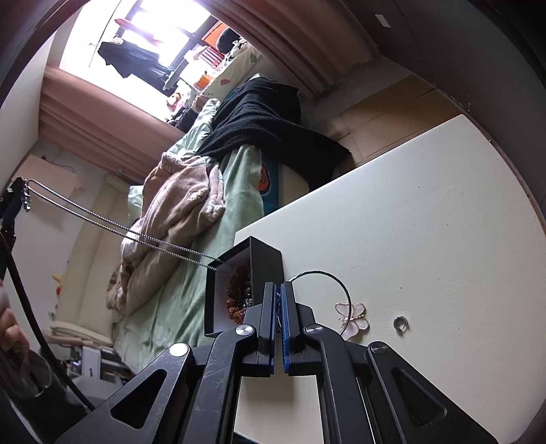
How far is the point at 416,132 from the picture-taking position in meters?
0.649

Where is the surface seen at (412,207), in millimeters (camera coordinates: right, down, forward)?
(142, -30, 186)

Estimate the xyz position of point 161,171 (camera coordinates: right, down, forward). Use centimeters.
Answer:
(-42.4, -23.8, 67.3)

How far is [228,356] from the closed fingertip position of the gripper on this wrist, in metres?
0.068

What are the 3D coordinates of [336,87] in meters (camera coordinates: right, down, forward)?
(0.427, -1.051, 1.184)

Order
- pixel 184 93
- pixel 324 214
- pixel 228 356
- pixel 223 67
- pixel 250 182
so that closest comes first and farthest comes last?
pixel 228 356
pixel 324 214
pixel 250 182
pixel 223 67
pixel 184 93

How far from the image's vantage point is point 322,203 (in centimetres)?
28.2

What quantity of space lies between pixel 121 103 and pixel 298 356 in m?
2.091

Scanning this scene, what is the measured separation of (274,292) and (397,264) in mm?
133

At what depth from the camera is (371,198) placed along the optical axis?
0.227m

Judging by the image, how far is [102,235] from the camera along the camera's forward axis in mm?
1688

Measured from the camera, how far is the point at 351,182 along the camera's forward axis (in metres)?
0.258

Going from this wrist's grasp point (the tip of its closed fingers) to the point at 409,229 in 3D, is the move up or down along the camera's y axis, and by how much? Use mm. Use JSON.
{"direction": "up", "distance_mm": 42}

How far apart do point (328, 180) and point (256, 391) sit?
2.822 ft

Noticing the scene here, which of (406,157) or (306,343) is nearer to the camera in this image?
(306,343)

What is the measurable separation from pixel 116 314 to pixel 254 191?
63.93 inches

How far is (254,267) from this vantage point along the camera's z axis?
0.242 m

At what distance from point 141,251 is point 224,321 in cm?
55.7

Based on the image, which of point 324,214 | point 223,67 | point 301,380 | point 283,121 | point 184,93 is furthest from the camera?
point 184,93

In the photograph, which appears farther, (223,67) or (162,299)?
(223,67)

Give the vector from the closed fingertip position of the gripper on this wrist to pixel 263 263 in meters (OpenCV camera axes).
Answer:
(-0.016, -0.002, 0.130)

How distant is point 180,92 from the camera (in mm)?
1890

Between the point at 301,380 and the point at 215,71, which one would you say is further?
the point at 215,71

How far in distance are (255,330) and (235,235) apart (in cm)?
33.7

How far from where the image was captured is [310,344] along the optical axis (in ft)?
0.247

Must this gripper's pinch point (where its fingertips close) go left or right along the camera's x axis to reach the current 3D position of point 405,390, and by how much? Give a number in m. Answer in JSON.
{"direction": "right", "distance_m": 0.042}

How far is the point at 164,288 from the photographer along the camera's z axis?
1.968 feet
